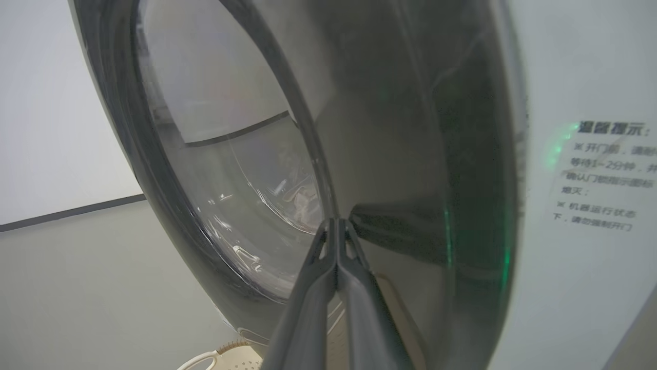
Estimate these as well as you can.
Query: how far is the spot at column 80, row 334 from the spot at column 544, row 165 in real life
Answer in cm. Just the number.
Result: 98.2
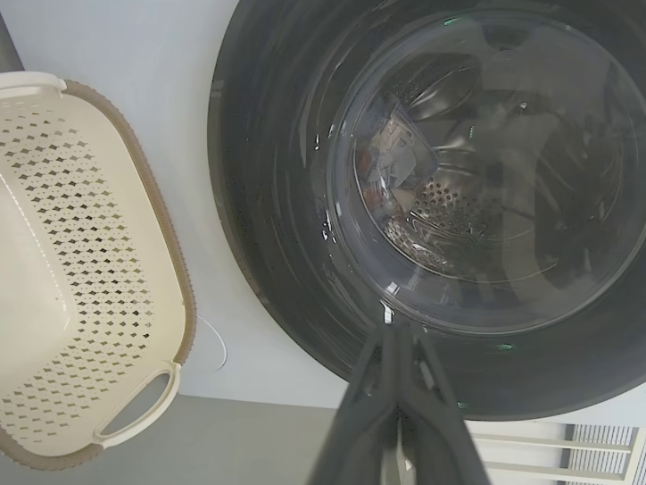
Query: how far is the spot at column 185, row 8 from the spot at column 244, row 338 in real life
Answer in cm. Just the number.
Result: 35.1
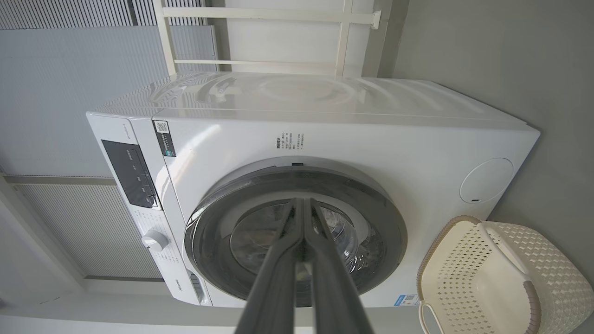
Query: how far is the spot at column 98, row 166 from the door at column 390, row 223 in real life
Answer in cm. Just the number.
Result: 157.2
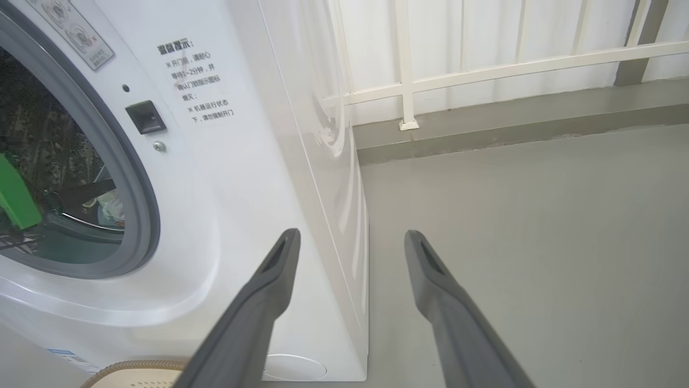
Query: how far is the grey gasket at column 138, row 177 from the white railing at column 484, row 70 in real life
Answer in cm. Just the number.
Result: 97.7
